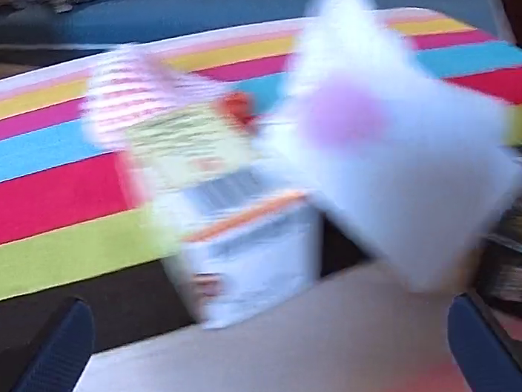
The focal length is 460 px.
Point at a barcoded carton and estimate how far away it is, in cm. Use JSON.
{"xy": [239, 234], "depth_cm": 15.8}
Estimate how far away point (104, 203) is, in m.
0.25
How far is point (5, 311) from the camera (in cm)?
18.3
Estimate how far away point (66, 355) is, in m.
0.09
